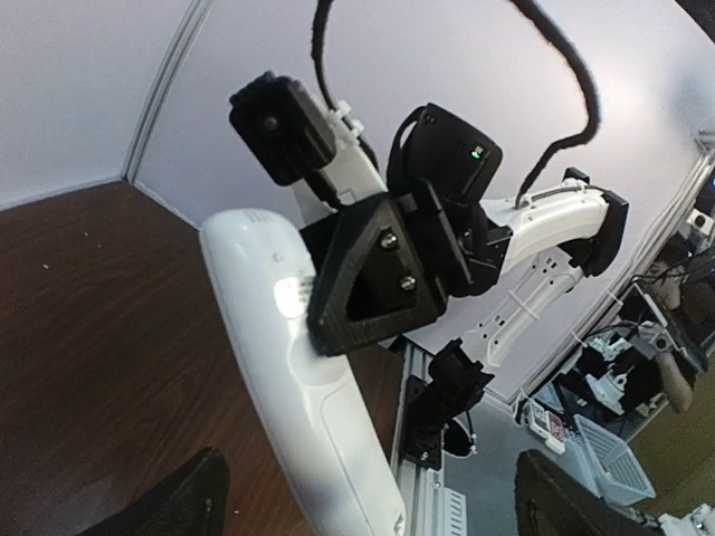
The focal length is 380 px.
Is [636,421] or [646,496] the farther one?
[636,421]

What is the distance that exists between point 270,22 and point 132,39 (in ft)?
0.88

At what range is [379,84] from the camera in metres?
0.61

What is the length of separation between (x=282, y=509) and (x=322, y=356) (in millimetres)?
306

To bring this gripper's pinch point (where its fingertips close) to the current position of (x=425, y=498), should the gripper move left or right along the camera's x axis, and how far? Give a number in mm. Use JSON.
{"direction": "right", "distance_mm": 75}

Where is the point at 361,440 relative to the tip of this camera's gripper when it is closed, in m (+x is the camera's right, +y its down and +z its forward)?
(-0.003, 0.002, 0.026)

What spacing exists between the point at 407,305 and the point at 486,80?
1.892 ft

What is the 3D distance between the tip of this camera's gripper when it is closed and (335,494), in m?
0.02

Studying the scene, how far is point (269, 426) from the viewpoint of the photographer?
108mm

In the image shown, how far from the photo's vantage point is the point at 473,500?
46.8cm

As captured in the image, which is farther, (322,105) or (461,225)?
(461,225)

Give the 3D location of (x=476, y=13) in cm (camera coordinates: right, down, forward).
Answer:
(19.4, -47.0, 53.5)

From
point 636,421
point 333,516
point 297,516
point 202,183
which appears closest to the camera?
point 333,516

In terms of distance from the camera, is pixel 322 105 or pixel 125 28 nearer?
pixel 322 105

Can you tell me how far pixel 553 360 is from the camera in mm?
714

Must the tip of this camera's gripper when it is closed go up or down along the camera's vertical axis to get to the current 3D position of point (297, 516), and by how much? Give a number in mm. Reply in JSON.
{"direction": "down", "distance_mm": 192}

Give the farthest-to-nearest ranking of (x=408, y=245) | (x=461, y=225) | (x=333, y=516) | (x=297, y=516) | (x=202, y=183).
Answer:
(x=202, y=183)
(x=297, y=516)
(x=461, y=225)
(x=408, y=245)
(x=333, y=516)

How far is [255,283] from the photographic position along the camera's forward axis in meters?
0.11

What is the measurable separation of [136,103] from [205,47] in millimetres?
184

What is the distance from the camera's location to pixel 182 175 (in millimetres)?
720

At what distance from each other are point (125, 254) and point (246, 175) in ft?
0.95

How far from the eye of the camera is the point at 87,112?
1.672ft

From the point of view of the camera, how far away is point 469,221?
26.7cm

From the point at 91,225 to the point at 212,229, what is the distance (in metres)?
0.57

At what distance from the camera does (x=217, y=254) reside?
0.11 meters

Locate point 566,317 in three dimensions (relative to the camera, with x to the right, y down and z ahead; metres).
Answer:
(0.407, 0.079, 0.691)

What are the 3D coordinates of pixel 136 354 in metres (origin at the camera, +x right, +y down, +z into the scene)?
(-0.271, 0.089, 0.381)
